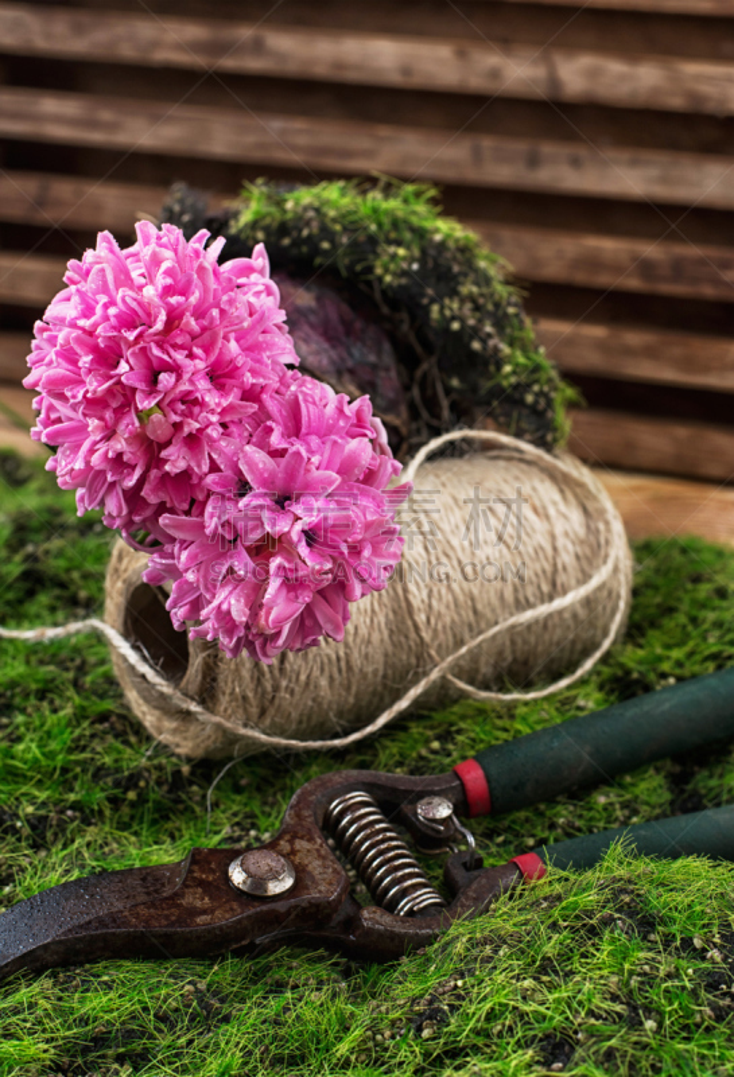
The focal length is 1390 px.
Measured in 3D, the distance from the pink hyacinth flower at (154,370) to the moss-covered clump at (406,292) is 0.139 metres.
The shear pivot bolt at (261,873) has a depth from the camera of 0.315 metres.
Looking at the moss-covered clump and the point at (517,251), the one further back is the point at (517,251).
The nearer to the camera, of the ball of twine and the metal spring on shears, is the metal spring on shears.
